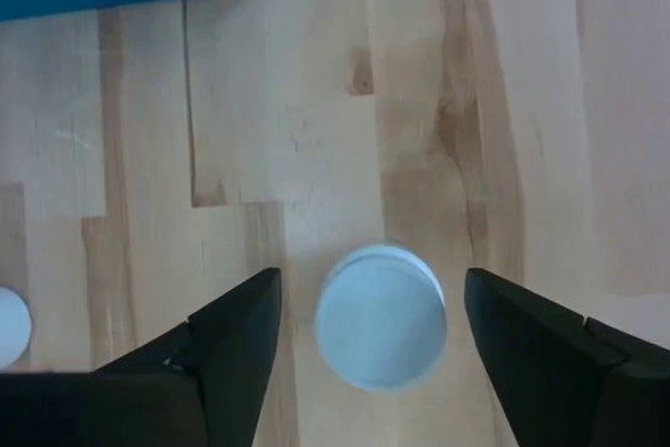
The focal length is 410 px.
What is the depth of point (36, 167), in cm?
19.8
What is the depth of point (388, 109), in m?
0.180
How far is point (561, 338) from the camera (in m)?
0.068
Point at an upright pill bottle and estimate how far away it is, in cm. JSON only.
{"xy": [381, 316], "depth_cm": 10.7}
